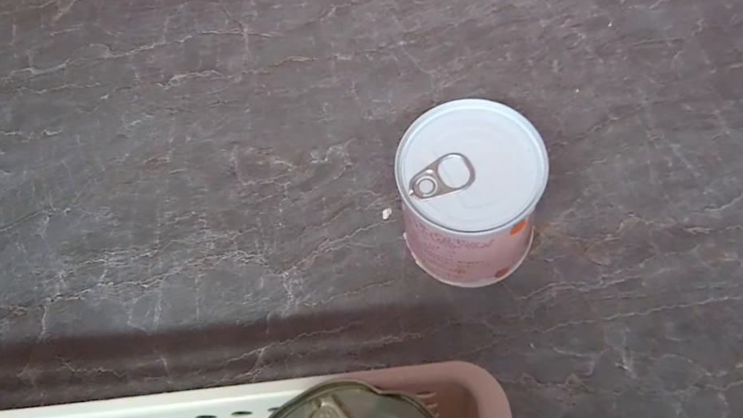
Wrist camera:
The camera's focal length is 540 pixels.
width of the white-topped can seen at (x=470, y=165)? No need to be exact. 7 centimetres
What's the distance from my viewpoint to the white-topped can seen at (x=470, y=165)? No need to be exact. 27 centimetres
